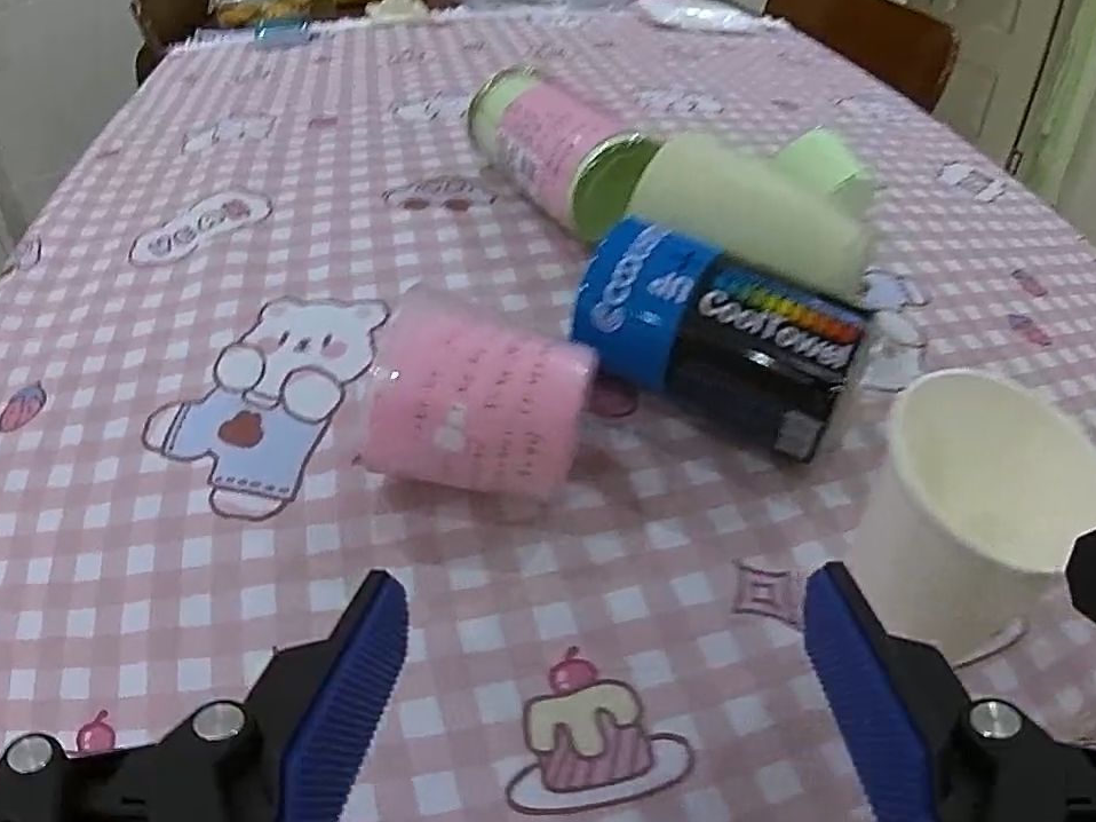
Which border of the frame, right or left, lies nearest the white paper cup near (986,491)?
Right.
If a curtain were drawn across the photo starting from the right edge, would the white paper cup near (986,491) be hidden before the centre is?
Yes.
